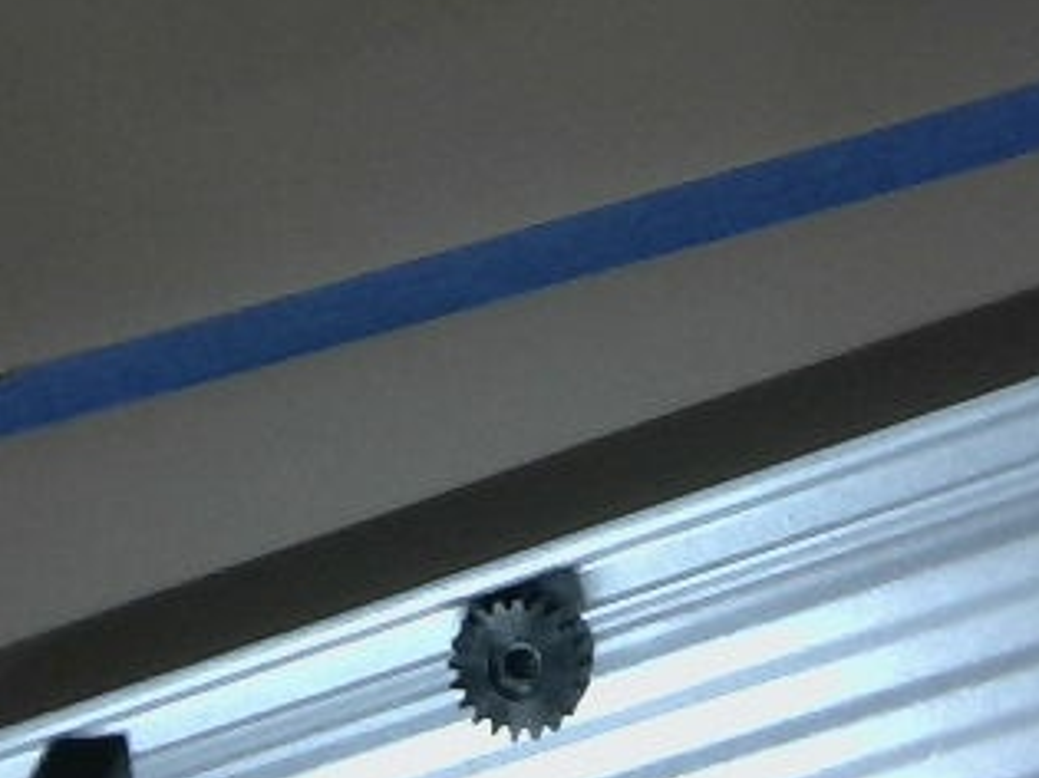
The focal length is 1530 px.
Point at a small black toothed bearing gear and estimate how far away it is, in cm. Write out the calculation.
Position in the image: (519, 657)
Edge pixels: (492, 598), (556, 725)
Apparent size = sqrt((556 - 492)**2 + (725 - 598)**2) = 142 px
True size ~ 2.1 cm
Depth = focal length * true size / apparent size = 1530 * 2.1 / 142 = 22.6 cm
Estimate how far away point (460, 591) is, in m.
0.233
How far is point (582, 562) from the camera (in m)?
0.240
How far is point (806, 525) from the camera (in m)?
0.237
